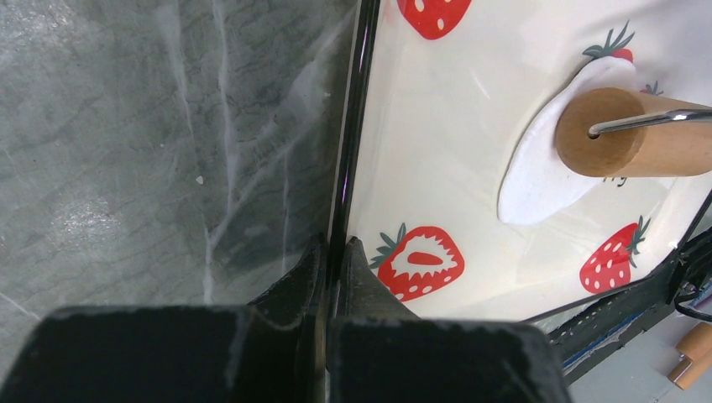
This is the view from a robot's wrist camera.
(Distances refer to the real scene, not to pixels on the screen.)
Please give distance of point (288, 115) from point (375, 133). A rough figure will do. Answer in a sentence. I'd say 4 cm.
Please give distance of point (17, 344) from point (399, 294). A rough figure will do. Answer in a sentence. I'd say 15 cm.
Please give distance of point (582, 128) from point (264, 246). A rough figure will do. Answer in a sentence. I'd say 16 cm.
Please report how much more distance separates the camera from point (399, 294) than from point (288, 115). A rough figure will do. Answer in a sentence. Depth difference is 7 cm.
